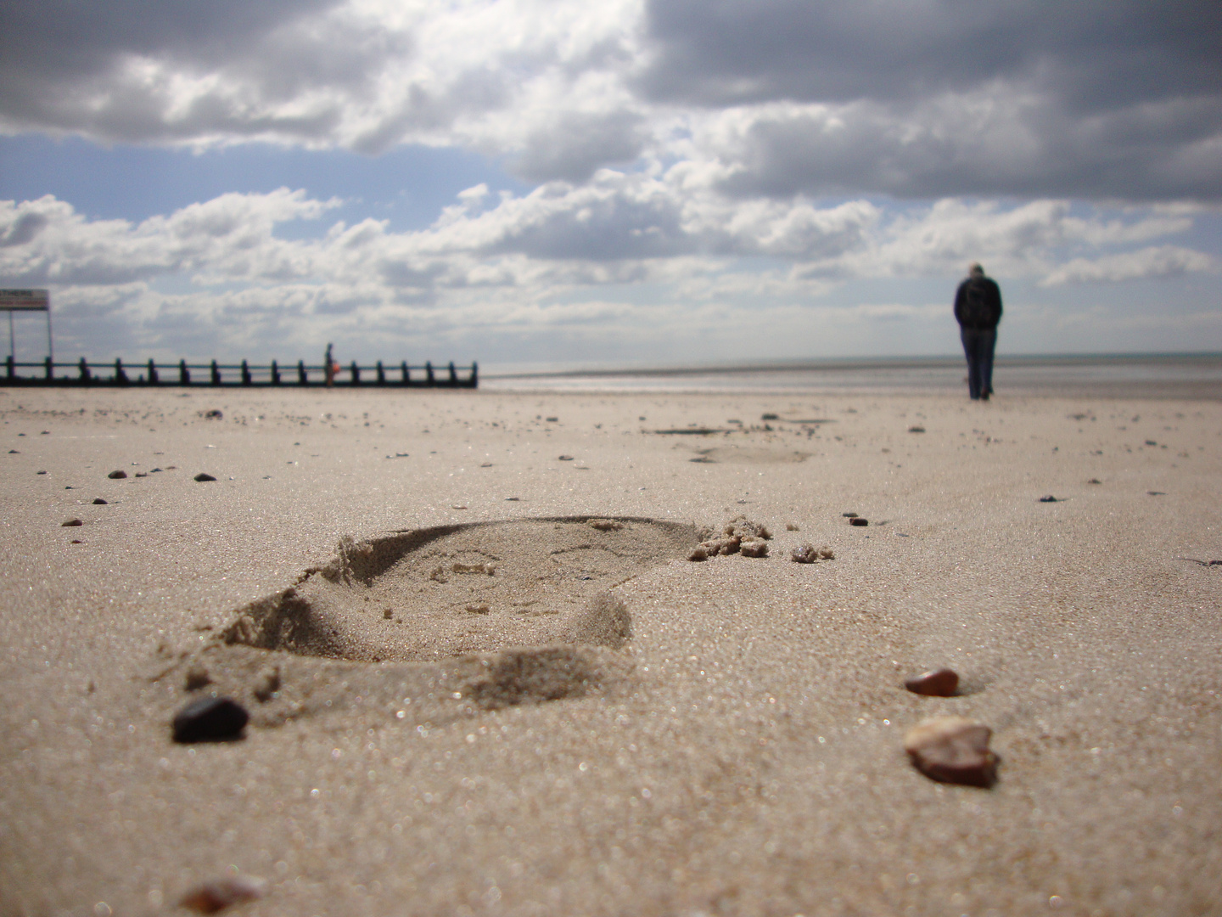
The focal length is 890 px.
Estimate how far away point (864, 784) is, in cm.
31.2
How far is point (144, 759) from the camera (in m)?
0.316
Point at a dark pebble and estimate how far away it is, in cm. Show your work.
Position in the image: (209, 720)
Opposite edges: (174, 727), (249, 716)
Size in pixels = √((249 - 174)² + (727 - 716)²) = 76 px
True size ≈ 2.9 cm
Depth = focal length × true size / size in pixels = 890 × 2.9 / 76 = 34.0 cm
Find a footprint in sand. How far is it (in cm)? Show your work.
Position in the image: (451, 616)
Opposite edges: (191, 663), (689, 549)
Size in pixels = √((689 - 191)² + (663 - 549)²) = 511 px
True size ≈ 27.7 cm
Depth = focal length × true size / size in pixels = 890 × 27.7 / 511 = 48.2 cm
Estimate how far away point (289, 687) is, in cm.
36.0
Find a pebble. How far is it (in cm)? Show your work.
Position in the image: (952, 751)
Opposite edges: (905, 734), (996, 767)
Size in pixels = √((996 - 905)² + (767 - 734)²) = 97 px
True size ≈ 3.5 cm
Depth = focal length × true size / size in pixels = 890 × 3.5 / 97 = 32.1 cm
